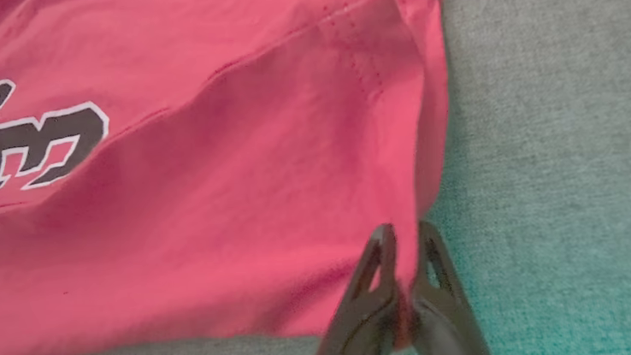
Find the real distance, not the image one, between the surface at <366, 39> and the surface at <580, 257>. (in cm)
8.1
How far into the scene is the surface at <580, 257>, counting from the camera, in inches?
3.6
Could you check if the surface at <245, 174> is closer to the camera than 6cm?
no
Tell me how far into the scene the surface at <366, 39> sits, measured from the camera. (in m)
0.119
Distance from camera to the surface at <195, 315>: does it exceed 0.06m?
yes
